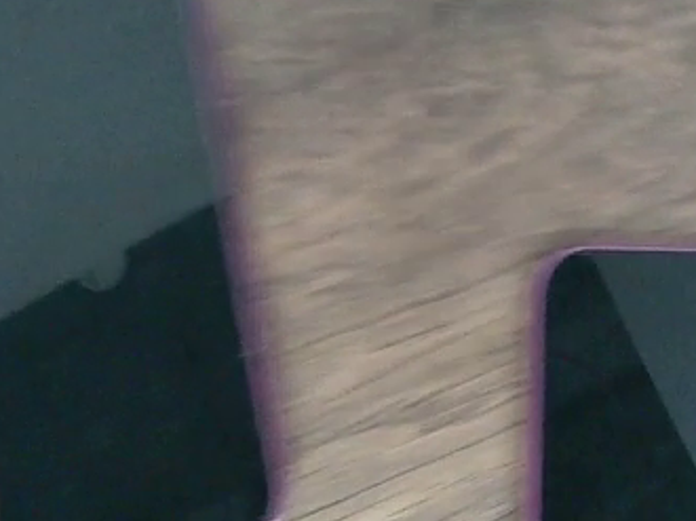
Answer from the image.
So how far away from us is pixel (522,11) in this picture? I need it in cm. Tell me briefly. Pixel (522,11) sits 19.8 cm from the camera.
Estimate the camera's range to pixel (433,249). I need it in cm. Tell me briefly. The distance from the camera to pixel (433,249) is 19.3 cm.
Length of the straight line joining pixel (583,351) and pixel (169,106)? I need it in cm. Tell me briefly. Going straight from pixel (583,351) to pixel (169,106) covers 11.2 cm.
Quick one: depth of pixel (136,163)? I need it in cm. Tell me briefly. The depth of pixel (136,163) is 19.7 cm.
